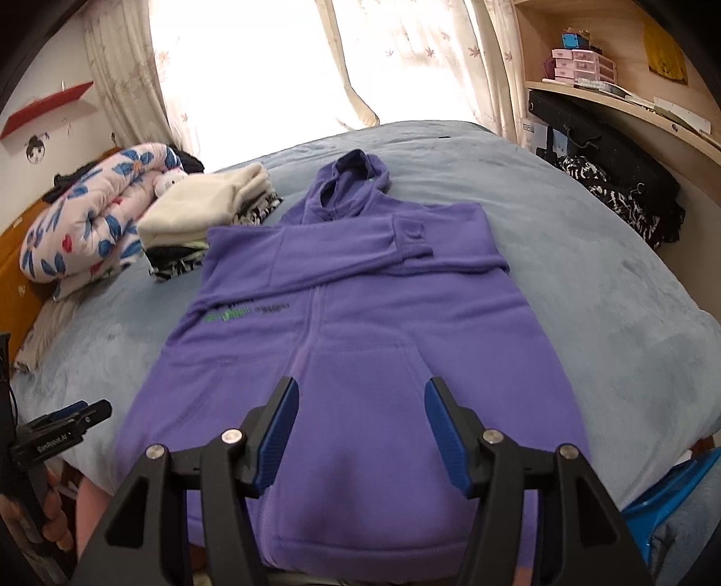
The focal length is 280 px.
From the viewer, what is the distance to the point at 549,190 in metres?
0.46

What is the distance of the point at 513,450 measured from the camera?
6.4cm

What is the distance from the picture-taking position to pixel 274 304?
0.36 meters

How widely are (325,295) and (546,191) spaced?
51.8 centimetres

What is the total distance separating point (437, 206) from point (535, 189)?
0.824ft

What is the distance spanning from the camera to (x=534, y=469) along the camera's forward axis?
60mm

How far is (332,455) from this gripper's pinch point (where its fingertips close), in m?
0.10

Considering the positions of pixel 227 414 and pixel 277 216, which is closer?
pixel 227 414

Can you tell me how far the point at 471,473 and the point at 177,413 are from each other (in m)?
0.31

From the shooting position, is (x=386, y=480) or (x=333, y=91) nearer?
(x=386, y=480)

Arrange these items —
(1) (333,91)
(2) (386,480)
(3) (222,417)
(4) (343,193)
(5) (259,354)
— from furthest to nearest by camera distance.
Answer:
(1) (333,91)
(4) (343,193)
(5) (259,354)
(3) (222,417)
(2) (386,480)

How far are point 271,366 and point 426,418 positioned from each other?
0.548 feet

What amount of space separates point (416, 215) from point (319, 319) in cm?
25.2

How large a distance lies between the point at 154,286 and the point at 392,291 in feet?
1.85

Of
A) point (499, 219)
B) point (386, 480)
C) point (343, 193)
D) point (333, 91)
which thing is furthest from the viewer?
point (333, 91)

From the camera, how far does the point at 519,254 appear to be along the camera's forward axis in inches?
13.24

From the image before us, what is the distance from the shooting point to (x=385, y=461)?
0.18 meters

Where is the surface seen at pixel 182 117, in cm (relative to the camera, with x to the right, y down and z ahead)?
(-96.0, -101.8, 95.0)

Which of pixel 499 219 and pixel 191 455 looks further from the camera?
pixel 499 219

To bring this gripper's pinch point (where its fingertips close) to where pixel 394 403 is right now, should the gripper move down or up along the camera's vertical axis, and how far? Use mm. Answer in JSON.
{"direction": "down", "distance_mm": 42}

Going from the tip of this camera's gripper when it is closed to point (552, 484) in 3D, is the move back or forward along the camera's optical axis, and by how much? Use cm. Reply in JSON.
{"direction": "back", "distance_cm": 7.6}

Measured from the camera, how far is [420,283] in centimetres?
32.6

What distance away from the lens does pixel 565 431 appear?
0.15m

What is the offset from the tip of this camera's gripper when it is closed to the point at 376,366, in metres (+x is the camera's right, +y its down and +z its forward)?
(0.011, 0.016, 0.122)

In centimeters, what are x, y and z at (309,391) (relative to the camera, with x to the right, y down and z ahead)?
(-5.0, 7.6, 24.3)

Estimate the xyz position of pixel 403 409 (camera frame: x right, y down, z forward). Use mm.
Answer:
(33, 81, 214)

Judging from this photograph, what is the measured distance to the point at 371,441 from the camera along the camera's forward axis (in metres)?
0.20
